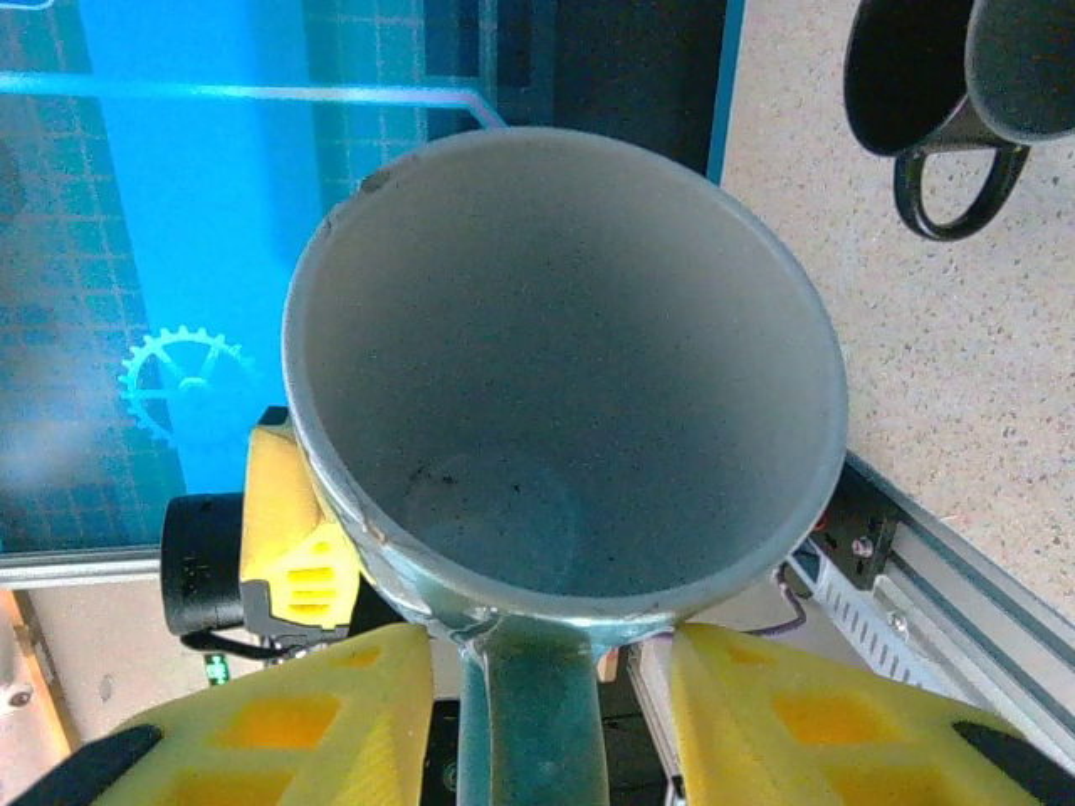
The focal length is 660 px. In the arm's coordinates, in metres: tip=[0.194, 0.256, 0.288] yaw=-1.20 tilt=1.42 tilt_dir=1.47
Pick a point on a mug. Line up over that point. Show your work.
Mug: at (565, 382)
Spot straight below the gripper: (549, 653)
Offset right in the picture ~ -0.051 m (as if seen from straight overhead; perspective puts the point's pixel right of the landing spot)
Offset up in the picture ~ 0.041 m
Picture right, in the arm's axes = (cos(yaw), sin(yaw)) = (cos(-1.20), sin(-1.20)) = (0.362, -0.932)
Picture up, in the arm's axes = (-sin(yaw), cos(yaw)) = (0.932, 0.362)
Move = offset right * picture right + offset up * picture up = -0.051 * (0.362, -0.932) + 0.041 * (0.932, 0.362) = (0.020, 0.062) m
New position = tip + move = (0.194, 0.256) + (0.020, 0.062) = (0.214, 0.318) m
Distance to move = sqrt(0.020**2 + 0.062**2) = 0.065 m
Lined up already (within 0.02 m)? 0.065 >= 0.02, so no
